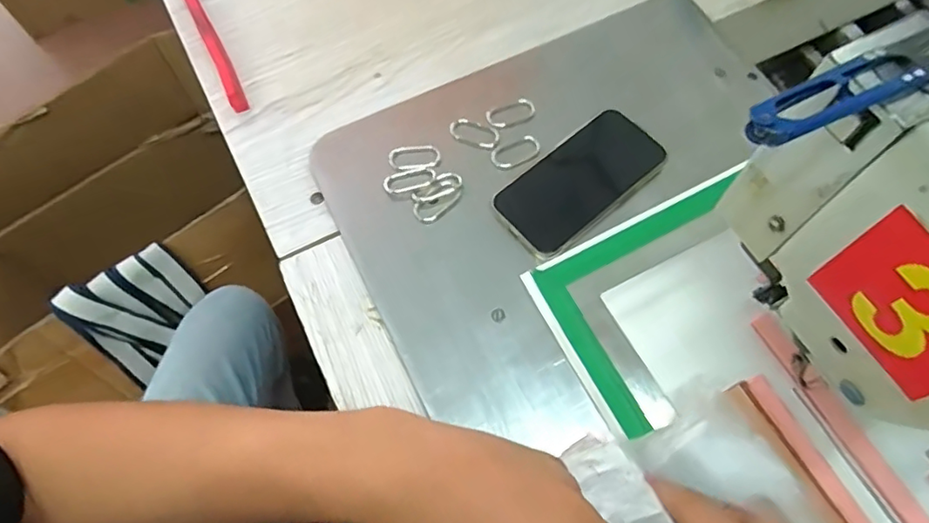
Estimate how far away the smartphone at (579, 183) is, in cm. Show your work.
Edges: (516, 236), (643, 130)
Real span across the line of sight ≈ 13.8 cm
Span in pixels = √((643 - 516)² + (236 - 130)²) = 165 px
Focal length ≈ 580 px
Depth = focal length · real span / span in pixels = 580 · 13.8 / 165 = 48.5 cm
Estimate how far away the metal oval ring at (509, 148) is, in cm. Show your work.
Edges: (492, 163), (539, 143)
Real span across the line of sight ≈ 4.5 cm
Span in pixels = √((539 - 492)² + (163 - 143)²) = 51 px
Depth = focal length · real span / span in pixels = 580 · 4.5 / 51 = 51.2 cm
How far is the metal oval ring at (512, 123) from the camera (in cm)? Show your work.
Edges: (487, 123), (535, 106)
Real span across the line of sight ≈ 4.5 cm
Span in pixels = √((535 - 487)² + (123 - 106)²) = 51 px
Depth = focal length · real span / span in pixels = 580 · 4.5 / 51 = 51.2 cm
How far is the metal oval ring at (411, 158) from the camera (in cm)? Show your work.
Edges: (388, 160), (441, 156)
Real span across the line of sight ≈ 4.6 cm
Span in pixels = √((441 - 388)² + (160 - 156)²) = 53 px
Depth = focal length · real span / span in pixels = 580 · 4.6 / 53 = 50.3 cm
